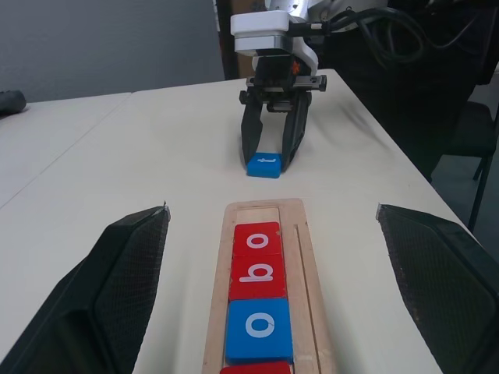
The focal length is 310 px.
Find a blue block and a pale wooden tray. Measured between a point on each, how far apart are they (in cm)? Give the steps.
Blue block: pixel (259, 325), depth ≈ 14.4 cm
Pale wooden tray: pixel (313, 347), depth ≈ 13.8 cm
Offset in the image plane ≈ 2.5 cm
Depth offset = 14.4 - 13.8 = 0.6 cm
Total distance = √(offset in the image plane² + depth offset²) = √(2.5² + 0.6²) = 2.6 cm
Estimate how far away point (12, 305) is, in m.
0.186
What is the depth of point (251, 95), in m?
0.311
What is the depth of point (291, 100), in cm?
29.5
